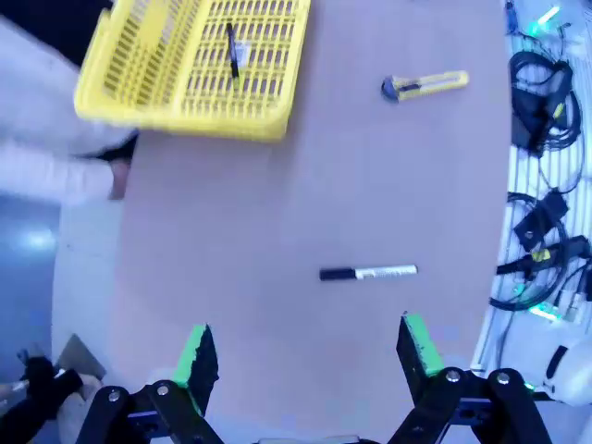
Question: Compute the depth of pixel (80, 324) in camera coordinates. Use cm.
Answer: Maybe 146.5 cm.

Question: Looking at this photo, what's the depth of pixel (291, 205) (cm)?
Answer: About 47.3 cm from the camera.

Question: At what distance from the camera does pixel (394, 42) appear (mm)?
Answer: About 462 mm.

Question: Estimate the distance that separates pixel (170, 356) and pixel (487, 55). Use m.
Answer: Approximately 0.722 m.

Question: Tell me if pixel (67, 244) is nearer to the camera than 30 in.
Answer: no

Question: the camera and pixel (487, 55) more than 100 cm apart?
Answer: no

